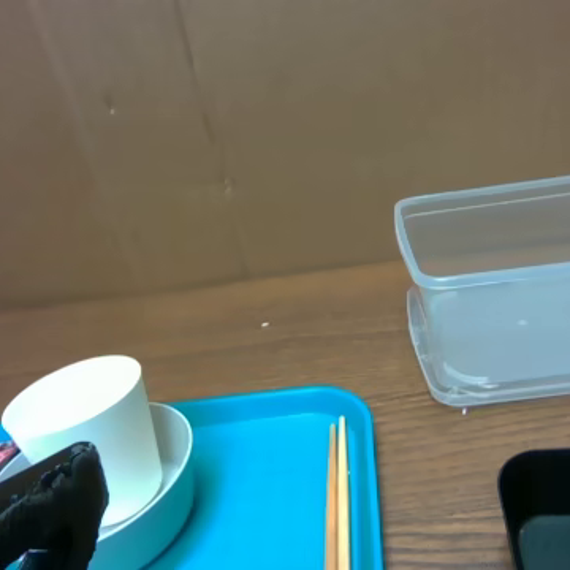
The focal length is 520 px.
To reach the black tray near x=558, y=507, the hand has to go right.
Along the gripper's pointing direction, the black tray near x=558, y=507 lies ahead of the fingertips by 5.3 inches.
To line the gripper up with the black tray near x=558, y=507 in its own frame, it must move 6.3 inches down.
